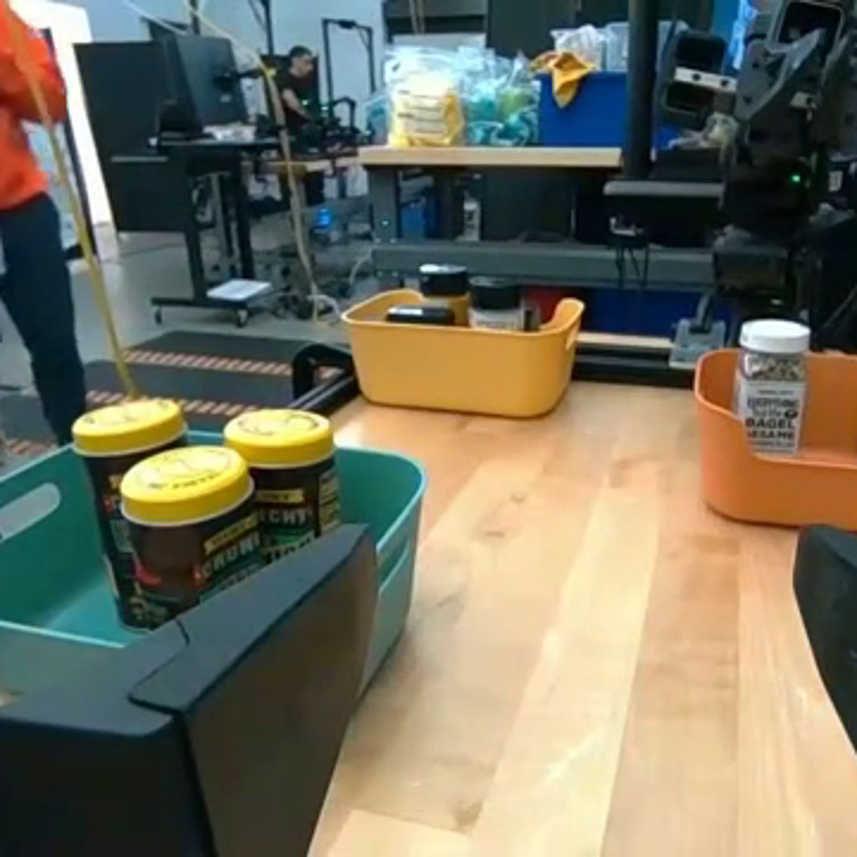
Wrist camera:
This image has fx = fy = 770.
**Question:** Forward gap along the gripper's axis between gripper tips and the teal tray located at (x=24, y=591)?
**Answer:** 23.1 centimeters

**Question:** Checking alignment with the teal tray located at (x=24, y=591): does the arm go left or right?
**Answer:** left

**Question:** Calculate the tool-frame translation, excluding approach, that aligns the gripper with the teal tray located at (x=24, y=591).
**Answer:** 25.1 centimeters to the left / 14.6 centimeters down

